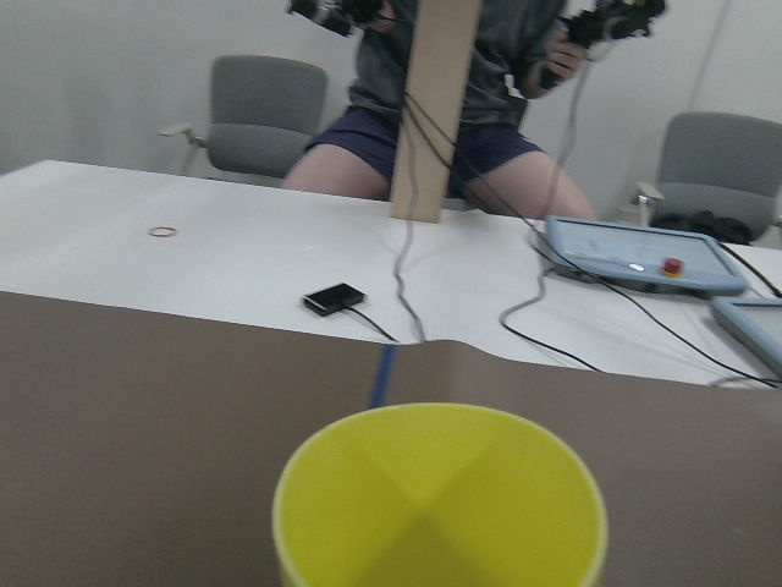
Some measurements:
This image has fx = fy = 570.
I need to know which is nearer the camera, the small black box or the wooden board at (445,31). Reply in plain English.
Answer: The small black box is closer to the camera.
